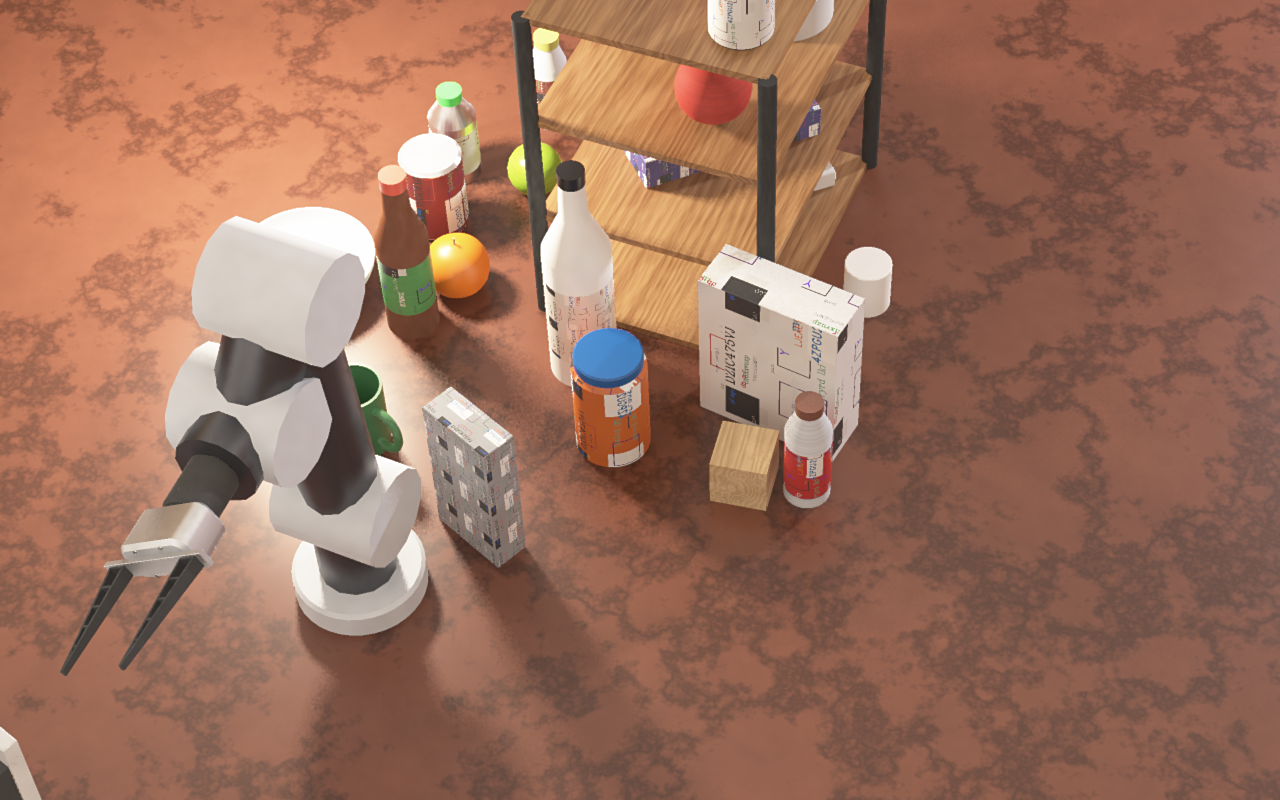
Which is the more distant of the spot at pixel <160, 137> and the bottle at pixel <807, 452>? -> The spot at pixel <160, 137>.
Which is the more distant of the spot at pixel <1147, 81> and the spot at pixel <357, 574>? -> The spot at pixel <1147, 81>.
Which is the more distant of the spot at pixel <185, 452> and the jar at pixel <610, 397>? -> The jar at pixel <610, 397>.
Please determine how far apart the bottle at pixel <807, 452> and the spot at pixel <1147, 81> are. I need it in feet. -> Roughly 2.6 ft.
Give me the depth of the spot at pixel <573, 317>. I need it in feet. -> Roughly 8.6 ft.
